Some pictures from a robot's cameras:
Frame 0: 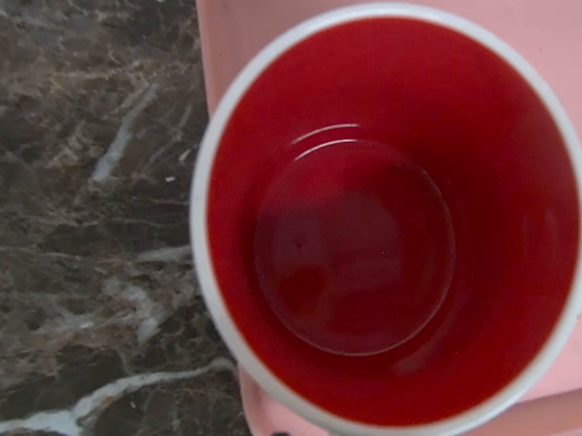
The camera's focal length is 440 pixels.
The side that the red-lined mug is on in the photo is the right.
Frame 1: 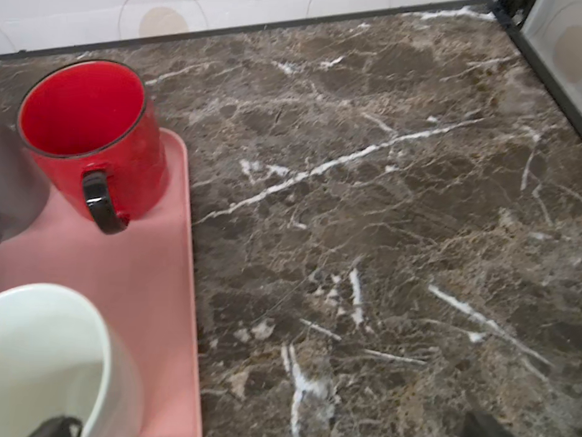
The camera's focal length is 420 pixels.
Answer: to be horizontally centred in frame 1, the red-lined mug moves right.
